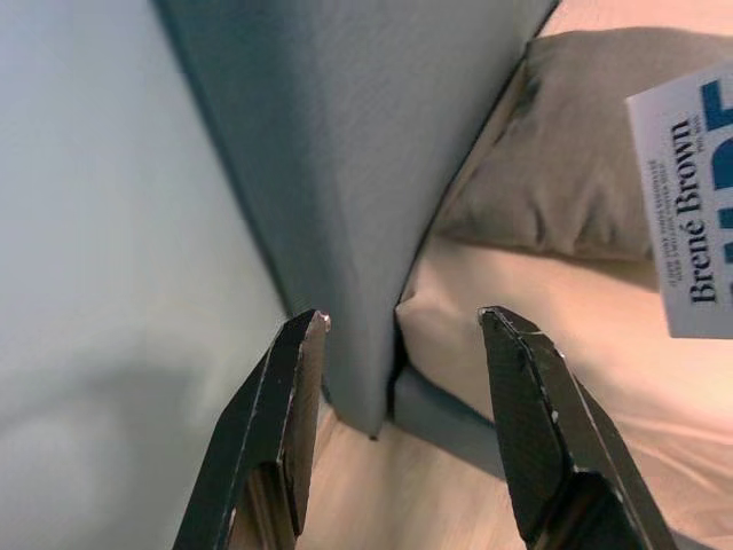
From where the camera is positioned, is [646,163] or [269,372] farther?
[646,163]

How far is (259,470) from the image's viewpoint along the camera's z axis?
0.226 feet

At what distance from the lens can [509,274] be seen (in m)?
0.515

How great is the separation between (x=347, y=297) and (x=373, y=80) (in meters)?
0.195

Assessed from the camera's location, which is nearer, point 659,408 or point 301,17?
point 301,17

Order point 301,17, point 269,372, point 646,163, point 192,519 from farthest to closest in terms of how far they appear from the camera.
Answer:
point 646,163 > point 301,17 > point 269,372 > point 192,519

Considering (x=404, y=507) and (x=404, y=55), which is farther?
(x=404, y=507)

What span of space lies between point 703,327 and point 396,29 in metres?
0.248

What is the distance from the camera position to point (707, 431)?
425 mm

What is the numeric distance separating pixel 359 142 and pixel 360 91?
0.036m

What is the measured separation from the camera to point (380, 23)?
10.71 inches

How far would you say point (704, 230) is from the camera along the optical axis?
259 mm

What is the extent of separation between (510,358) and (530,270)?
450mm

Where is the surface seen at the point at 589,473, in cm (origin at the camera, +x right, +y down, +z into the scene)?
(3.1, 2.8, 6.7)

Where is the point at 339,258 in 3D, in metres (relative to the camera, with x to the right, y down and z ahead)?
(-0.025, -0.015, 0.382)

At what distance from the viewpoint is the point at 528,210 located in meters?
0.486

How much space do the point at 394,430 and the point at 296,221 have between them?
54.4 centimetres

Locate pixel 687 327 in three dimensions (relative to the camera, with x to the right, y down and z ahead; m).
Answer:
(0.180, 0.028, 0.267)

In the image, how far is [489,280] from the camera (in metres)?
0.514

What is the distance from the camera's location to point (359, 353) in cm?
51.3

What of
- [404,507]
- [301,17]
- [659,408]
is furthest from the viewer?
[404,507]

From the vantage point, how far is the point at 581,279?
0.509 meters

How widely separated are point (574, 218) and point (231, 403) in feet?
1.483
